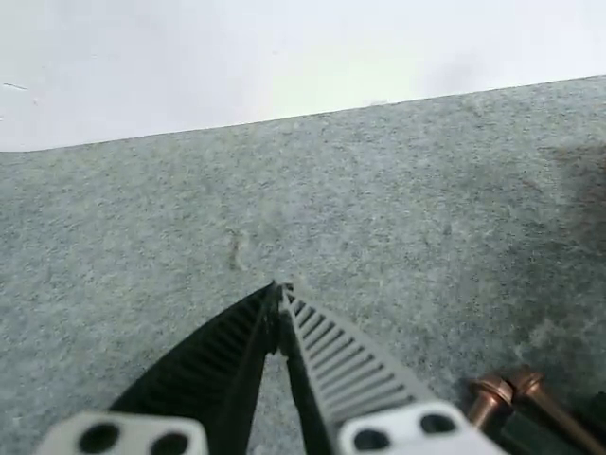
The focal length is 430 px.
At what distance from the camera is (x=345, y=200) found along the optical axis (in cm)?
32.3

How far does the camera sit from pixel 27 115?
467 mm

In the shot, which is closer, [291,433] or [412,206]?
[291,433]

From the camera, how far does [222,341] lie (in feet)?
0.338

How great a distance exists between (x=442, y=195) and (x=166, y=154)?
10.43 inches

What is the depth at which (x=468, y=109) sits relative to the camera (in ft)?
1.305

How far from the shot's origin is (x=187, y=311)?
26.2 centimetres

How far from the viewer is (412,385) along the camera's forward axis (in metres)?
0.087

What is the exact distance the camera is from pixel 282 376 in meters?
0.217

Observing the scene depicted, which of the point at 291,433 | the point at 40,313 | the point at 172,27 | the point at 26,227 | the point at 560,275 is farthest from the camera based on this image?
the point at 172,27

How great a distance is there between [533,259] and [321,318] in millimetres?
191

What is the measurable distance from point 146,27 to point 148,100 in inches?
2.92

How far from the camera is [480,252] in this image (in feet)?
0.859

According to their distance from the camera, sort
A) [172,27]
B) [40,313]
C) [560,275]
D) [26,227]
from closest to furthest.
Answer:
[560,275], [40,313], [26,227], [172,27]

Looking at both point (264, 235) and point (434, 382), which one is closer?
point (434, 382)

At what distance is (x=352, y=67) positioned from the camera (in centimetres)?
42.0

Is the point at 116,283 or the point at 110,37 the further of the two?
the point at 110,37

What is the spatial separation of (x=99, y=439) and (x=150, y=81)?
1.400ft

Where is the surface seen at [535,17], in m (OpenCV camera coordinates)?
(0.209, -0.191, 0.384)

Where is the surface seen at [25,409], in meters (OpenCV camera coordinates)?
(-0.148, 0.096, 0.227)

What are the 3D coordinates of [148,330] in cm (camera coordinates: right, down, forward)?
(-9.2, 6.0, 25.5)

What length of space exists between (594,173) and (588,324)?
0.139 metres

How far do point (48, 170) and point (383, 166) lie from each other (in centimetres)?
33.2
